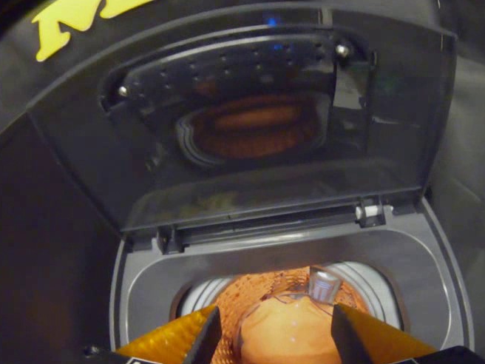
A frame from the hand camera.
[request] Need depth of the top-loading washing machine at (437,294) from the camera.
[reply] Looks like 5.3 inches.
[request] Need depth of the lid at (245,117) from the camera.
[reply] Looks like 7.2 inches.
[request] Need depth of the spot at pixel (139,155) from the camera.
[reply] Looks like 8.2 inches.
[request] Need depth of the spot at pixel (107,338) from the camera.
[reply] Looks like 8.0 inches.
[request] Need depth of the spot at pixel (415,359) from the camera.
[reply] Looks like 1.7 inches.
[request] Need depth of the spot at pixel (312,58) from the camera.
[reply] Looks like 5.6 inches.
